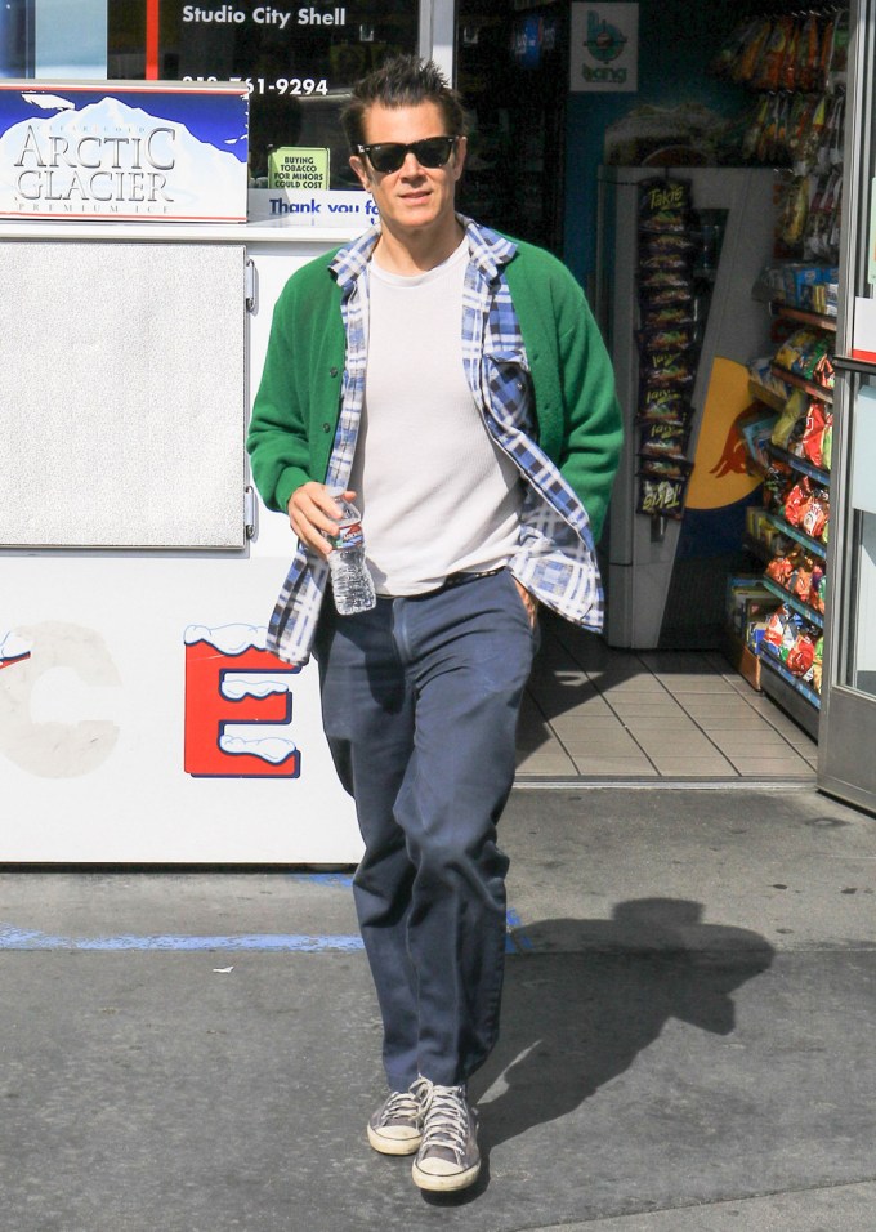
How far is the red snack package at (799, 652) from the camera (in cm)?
682.0
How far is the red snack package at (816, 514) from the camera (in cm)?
680.5
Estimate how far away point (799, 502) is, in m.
7.105
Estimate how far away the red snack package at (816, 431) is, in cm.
680.5
